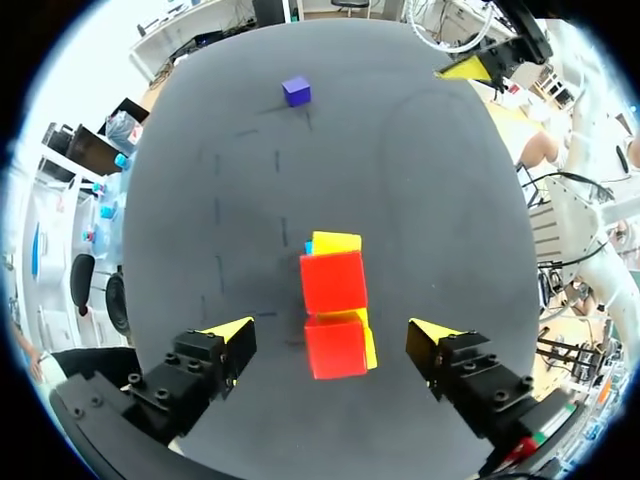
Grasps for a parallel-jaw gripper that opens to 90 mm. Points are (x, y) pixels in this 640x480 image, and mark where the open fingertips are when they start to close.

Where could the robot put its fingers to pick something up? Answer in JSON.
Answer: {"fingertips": [[279, 102], [314, 90]]}

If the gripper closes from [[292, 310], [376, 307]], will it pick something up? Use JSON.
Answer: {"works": true}

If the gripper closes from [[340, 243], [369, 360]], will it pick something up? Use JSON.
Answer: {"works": true}

